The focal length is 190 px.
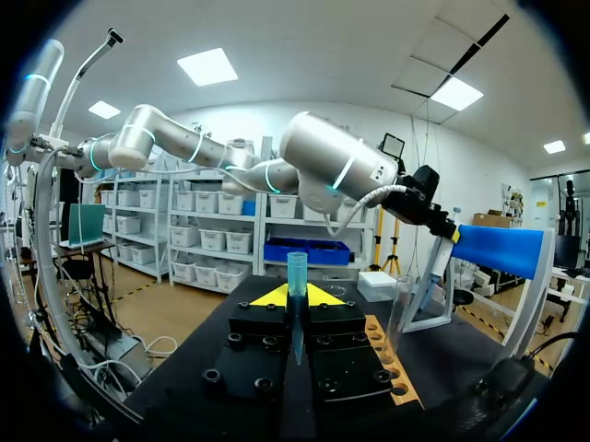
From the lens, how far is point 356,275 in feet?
7.460

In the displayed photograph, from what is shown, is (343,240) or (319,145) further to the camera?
(343,240)

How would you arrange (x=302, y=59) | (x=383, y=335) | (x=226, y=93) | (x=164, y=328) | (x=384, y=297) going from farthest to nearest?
(x=226, y=93), (x=302, y=59), (x=164, y=328), (x=384, y=297), (x=383, y=335)

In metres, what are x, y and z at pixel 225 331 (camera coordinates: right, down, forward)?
(-0.165, 0.259, 0.358)

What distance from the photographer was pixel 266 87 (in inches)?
84.39

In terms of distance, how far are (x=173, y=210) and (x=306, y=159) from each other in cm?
228.0

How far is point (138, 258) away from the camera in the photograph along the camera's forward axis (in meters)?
2.102

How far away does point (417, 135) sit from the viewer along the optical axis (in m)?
2.343

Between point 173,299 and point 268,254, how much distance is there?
48.29 inches

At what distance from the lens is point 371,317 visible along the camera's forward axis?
31.0 cm

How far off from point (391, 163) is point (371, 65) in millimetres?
2061

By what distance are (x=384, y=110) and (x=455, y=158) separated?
1438mm

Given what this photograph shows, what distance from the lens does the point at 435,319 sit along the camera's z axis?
0.363 meters

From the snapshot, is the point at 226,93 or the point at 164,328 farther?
the point at 226,93

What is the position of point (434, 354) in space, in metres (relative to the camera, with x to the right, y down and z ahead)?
(0.276, 0.284, 0.242)

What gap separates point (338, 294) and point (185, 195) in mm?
2154

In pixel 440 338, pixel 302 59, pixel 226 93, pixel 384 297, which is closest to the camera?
pixel 440 338

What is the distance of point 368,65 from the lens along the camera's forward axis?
152.9 centimetres

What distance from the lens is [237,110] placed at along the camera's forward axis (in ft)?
8.142

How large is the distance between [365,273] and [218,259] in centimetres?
205.8

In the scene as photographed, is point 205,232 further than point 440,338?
Yes

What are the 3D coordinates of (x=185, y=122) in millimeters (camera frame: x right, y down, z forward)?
(-1854, -1520, 2534)

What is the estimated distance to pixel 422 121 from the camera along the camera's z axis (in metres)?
2.332
